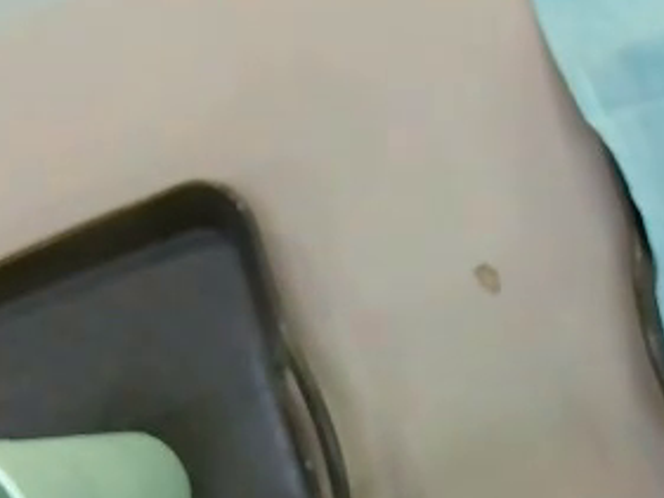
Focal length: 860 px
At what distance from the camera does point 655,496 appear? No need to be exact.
around 0.40 m
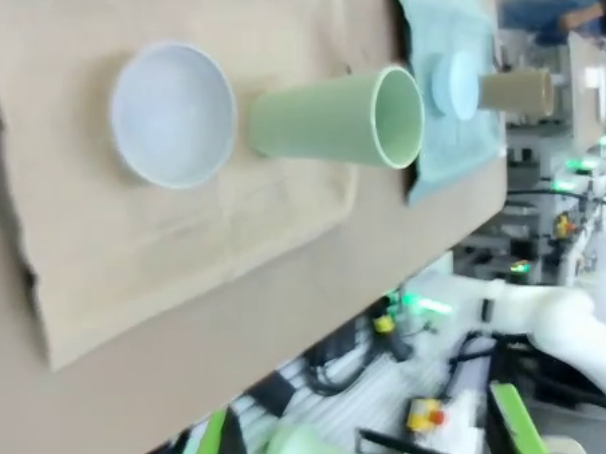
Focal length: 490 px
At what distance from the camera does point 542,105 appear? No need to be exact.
around 0.80 m
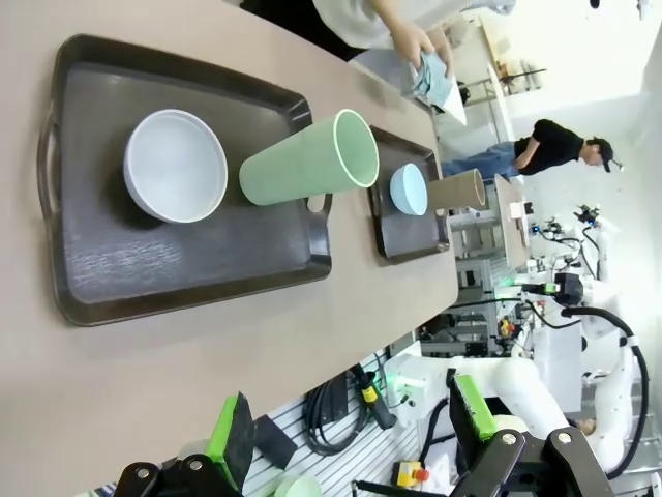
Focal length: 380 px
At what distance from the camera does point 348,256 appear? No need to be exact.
around 0.78 m
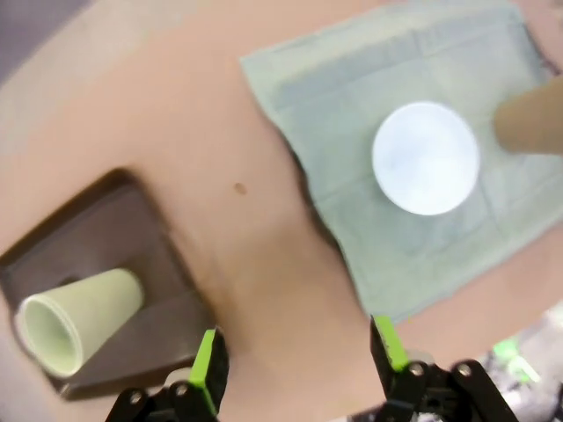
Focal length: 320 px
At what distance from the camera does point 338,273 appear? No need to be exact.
around 0.39 m
